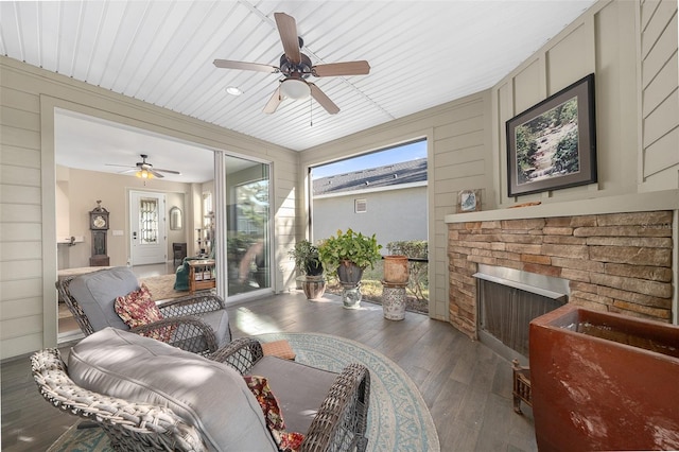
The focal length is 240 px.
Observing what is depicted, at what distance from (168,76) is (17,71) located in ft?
4.10

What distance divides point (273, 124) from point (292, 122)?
1.03ft

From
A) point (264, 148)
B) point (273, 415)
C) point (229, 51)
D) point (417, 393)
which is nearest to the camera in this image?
point (273, 415)

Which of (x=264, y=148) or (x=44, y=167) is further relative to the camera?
(x=264, y=148)

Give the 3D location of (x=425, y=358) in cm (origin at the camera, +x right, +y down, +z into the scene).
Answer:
(80, 122, 225)

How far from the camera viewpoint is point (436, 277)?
10.7 feet

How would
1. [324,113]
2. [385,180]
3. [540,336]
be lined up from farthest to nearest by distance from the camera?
[385,180]
[324,113]
[540,336]

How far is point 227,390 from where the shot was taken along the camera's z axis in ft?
1.82

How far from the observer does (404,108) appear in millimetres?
3301

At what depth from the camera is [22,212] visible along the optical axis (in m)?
2.32

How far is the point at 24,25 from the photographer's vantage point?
74.4 inches

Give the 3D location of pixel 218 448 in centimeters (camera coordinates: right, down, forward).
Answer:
(-25, 46, 50)

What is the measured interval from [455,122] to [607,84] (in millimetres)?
1405

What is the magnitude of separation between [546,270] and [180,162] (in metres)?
6.68

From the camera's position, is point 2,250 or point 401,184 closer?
point 2,250

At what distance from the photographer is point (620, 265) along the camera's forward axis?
1.39m

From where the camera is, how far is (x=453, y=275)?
2963 millimetres

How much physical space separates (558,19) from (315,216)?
209 inches

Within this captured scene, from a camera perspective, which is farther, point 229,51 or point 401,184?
point 401,184

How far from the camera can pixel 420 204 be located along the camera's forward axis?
462 centimetres

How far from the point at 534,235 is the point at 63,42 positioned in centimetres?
423

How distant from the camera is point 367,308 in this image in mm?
3668

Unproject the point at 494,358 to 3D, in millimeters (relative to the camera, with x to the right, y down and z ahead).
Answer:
(1421, 1207, 2229)
